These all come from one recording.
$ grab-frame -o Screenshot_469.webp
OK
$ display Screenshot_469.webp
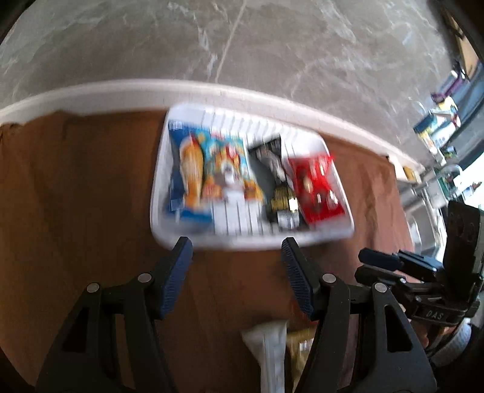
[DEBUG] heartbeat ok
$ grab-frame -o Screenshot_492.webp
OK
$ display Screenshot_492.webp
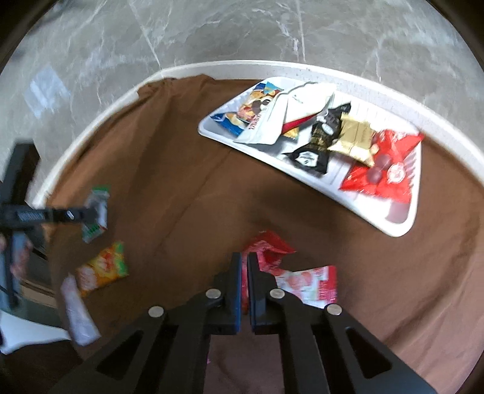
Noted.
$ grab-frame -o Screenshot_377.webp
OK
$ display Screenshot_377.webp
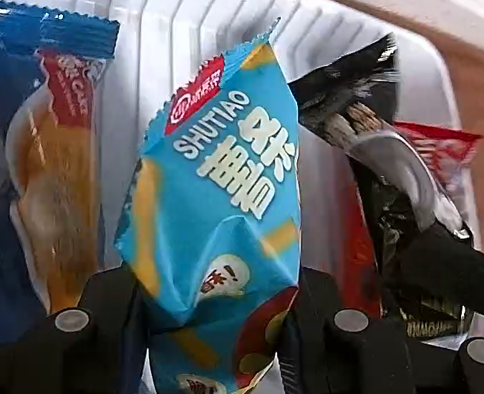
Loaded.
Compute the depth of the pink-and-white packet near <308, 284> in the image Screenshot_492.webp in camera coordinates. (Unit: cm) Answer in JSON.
{"value_cm": 12.9}
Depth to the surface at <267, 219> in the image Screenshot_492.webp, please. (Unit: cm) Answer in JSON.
{"value_cm": 17.7}
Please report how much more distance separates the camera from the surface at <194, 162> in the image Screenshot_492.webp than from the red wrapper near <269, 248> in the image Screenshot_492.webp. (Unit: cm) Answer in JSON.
{"value_cm": 7.8}
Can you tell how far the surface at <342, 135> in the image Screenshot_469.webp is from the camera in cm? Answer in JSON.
{"value_cm": 35.7}
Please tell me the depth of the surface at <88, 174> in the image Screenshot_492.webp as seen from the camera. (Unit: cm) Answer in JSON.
{"value_cm": 30.4}
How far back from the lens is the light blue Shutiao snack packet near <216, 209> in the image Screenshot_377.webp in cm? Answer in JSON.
{"value_cm": 8.1}
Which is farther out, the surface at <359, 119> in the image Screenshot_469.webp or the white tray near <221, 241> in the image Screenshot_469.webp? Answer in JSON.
{"value": "surface at <359, 119> in the image Screenshot_469.webp"}
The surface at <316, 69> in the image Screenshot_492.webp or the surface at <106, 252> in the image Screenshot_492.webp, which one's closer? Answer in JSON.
{"value": "surface at <106, 252> in the image Screenshot_492.webp"}
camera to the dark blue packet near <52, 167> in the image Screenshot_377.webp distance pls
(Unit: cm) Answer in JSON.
{"value_cm": 11.4}
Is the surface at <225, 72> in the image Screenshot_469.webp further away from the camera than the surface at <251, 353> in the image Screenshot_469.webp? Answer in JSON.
{"value": true}
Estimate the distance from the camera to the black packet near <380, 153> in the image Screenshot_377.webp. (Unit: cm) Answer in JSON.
{"value_cm": 14.2}
